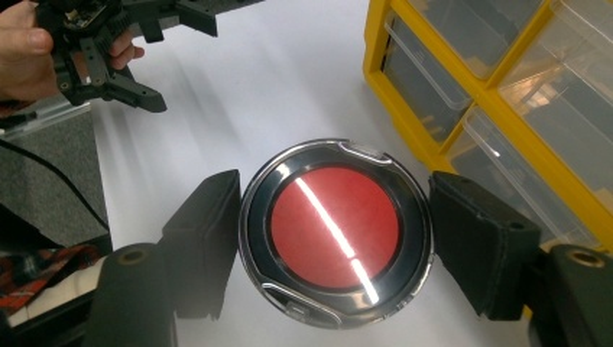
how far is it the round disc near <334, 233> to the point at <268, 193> Around 2.1 centimetres.
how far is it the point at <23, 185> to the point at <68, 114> Around 30.5 centimetres.
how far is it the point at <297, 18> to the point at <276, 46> Around 6.1 centimetres.
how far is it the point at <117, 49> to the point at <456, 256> Around 31.9 centimetres.
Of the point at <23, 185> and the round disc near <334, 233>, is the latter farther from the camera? Nope.
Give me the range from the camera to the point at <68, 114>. Around 122.6 centimetres.
